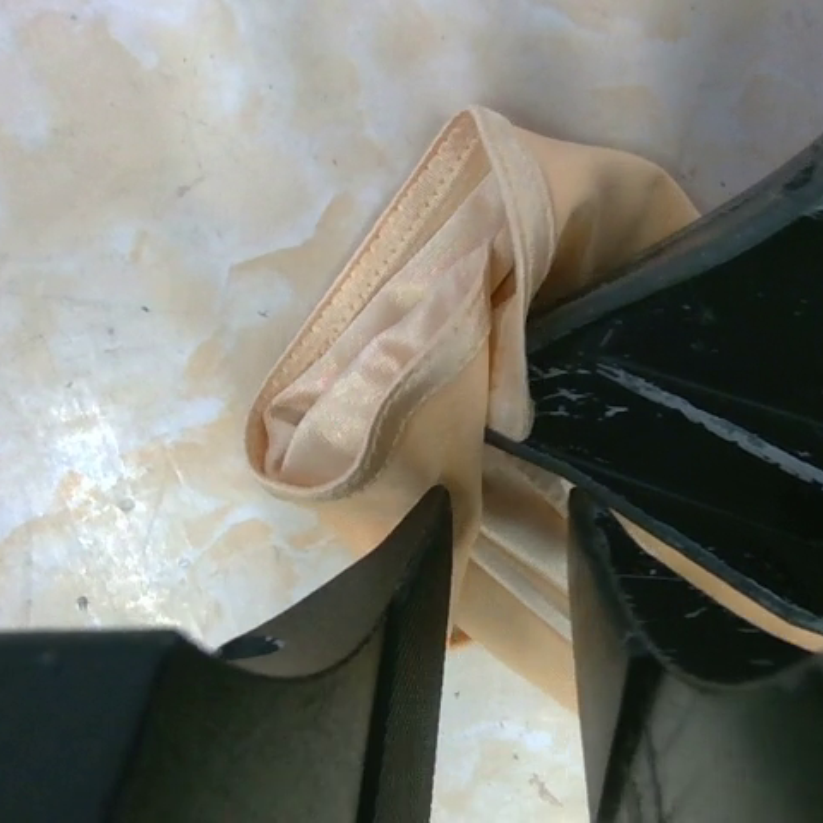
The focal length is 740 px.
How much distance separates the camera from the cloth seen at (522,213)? Around 128 mm.
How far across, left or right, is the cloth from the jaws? For the cloth: 2 mm right.
